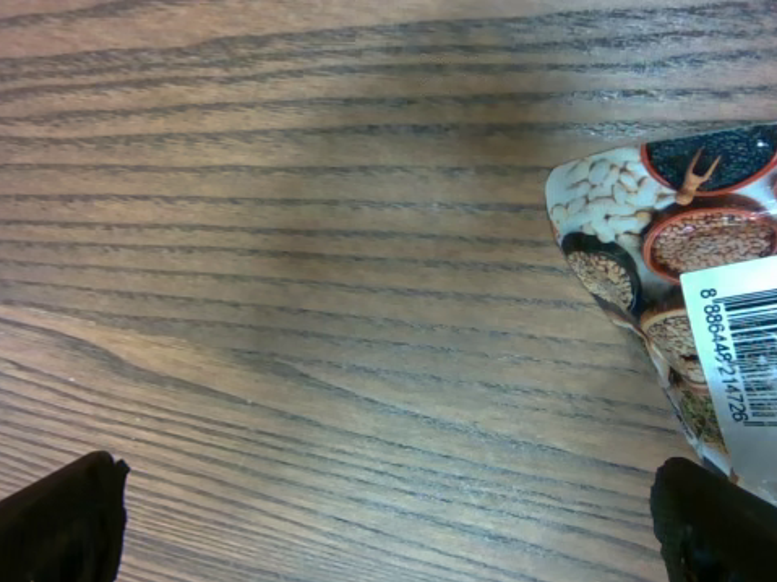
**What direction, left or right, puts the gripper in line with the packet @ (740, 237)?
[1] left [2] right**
2

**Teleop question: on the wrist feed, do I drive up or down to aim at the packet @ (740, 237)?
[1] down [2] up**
2

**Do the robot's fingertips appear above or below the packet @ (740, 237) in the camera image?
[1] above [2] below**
2

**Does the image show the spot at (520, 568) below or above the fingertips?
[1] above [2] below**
2

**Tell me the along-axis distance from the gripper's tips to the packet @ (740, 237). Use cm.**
1.6 centimeters

